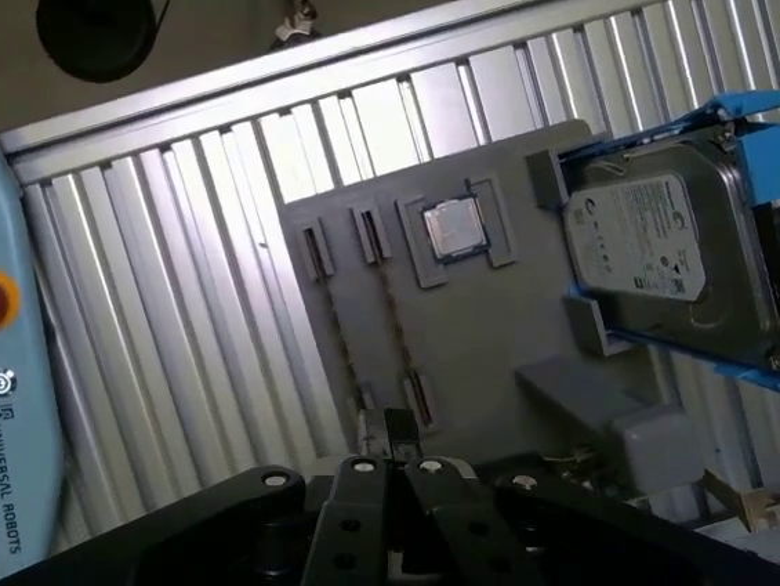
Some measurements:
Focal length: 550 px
Would the processor chip go between two walls 20 mm apart?
Nope

I want to know how far the processor chip is from the camera.
337 mm

